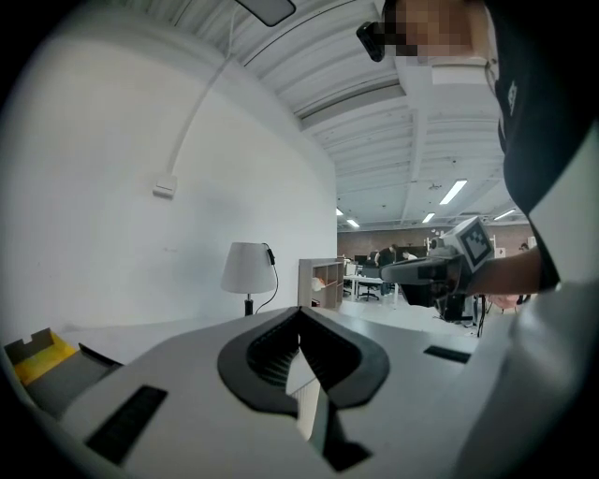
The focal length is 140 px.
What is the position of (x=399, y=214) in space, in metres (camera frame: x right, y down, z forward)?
(3.069, -0.732, 3.714)

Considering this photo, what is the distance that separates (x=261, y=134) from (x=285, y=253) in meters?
0.94

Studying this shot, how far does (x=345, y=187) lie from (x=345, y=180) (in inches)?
11.94

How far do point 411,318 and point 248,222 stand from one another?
11.154 ft

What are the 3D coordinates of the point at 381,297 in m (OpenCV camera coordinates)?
(2.422, 1.695, 3.579)

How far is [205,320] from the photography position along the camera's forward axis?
1.754 ft

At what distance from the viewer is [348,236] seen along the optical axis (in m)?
4.53

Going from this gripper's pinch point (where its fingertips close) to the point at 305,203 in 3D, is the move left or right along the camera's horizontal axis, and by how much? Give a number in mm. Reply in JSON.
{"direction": "right", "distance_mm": 68}

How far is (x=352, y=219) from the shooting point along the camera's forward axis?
4139mm

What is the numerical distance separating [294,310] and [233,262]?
1.376 ft

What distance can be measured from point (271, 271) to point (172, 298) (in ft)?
1.54

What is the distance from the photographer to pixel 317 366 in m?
0.08

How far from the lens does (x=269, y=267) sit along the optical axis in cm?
50.1

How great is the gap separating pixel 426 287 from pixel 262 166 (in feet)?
3.46

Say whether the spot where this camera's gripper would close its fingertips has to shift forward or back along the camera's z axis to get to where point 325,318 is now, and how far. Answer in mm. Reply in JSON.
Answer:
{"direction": "back", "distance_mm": 19}

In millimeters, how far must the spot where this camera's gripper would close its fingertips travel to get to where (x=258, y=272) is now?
385

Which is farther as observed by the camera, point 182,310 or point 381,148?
point 381,148

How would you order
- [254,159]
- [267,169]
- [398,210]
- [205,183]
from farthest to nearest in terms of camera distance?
[398,210]
[267,169]
[254,159]
[205,183]

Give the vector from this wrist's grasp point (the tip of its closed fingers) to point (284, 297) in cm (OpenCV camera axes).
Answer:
(-11.0, 40.8, 95.6)

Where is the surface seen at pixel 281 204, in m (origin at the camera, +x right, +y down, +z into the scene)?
(-0.129, -0.267, 1.072)

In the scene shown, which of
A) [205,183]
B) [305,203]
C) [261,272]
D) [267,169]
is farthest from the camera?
[305,203]

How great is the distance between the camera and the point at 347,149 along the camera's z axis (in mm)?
1817

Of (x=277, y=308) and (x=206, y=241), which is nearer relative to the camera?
(x=206, y=241)

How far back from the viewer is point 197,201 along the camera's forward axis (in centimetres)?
58.3

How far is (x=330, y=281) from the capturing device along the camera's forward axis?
1.58 m

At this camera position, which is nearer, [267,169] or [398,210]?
[267,169]

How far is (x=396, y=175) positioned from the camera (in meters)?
2.22
